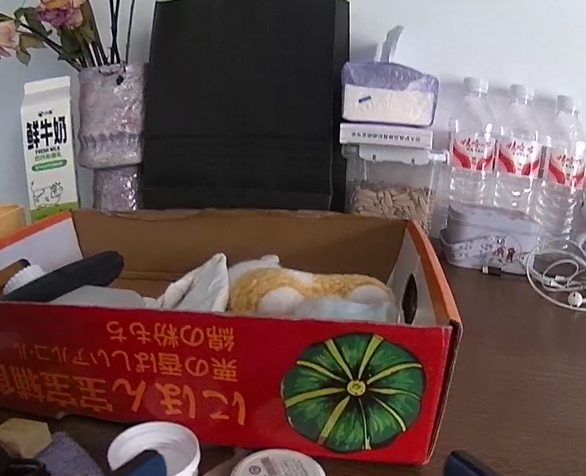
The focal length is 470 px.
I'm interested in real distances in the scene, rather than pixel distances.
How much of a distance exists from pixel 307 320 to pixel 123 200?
0.541 metres

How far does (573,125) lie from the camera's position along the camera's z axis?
52.6cm

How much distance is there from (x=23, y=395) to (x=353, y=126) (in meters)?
0.398

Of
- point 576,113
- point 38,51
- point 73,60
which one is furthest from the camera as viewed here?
point 38,51

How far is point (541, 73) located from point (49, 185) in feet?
2.260

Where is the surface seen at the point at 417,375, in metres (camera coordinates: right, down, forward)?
(0.050, 0.054, 0.176)

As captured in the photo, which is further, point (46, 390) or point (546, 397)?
point (546, 397)

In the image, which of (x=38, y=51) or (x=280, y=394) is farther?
(x=38, y=51)

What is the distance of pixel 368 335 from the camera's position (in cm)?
17.5

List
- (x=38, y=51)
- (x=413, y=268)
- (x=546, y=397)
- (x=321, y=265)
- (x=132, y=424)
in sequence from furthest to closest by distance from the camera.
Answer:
(x=38, y=51) > (x=321, y=265) > (x=413, y=268) > (x=546, y=397) > (x=132, y=424)

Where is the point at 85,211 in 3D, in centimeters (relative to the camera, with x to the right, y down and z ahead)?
(-20.3, -3.4, 43.2)

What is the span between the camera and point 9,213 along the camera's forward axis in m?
0.435

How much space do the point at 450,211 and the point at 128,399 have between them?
1.408 ft

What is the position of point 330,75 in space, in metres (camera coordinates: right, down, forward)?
(0.041, -0.191, 0.517)

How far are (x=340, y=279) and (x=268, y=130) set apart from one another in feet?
1.084

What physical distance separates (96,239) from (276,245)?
0.183 metres

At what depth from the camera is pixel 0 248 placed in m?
0.331

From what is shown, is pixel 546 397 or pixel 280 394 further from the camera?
pixel 546 397

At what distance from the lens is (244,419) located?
0.195 meters

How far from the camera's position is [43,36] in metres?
0.593

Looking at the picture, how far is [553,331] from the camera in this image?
0.352m

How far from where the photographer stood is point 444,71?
1.934ft

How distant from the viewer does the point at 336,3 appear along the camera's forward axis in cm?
49.3
